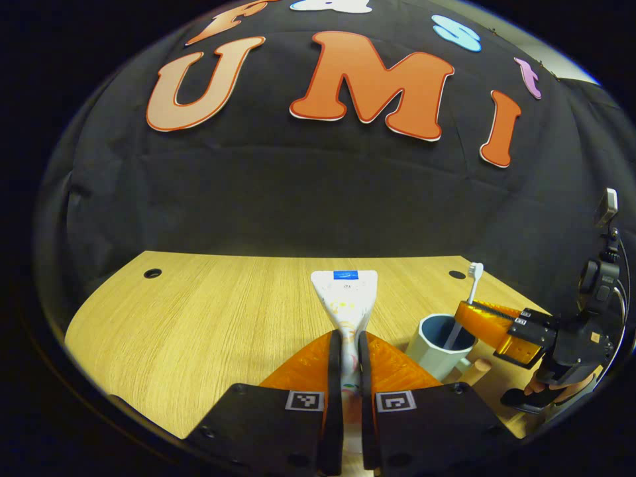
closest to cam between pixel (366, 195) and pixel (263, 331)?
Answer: Comparing how far pixel (366, 195) and pixel (263, 331) are from the camera, the nearer is pixel (263, 331).
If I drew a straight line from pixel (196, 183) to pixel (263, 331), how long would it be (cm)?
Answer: From pixel (196, 183) to pixel (263, 331) it is 41.0 cm.
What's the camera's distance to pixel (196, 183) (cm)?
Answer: The distance from the camera to pixel (196, 183) is 44.4 cm.
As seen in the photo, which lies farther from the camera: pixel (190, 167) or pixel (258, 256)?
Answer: Between pixel (190, 167) and pixel (258, 256), the more distant from the lens is pixel (258, 256).
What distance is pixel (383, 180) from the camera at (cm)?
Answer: The distance between the lens and pixel (383, 180) is 49.3 cm.
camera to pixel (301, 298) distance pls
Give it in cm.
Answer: In this image, the depth of pixel (301, 298) is roughly 48.5 cm.
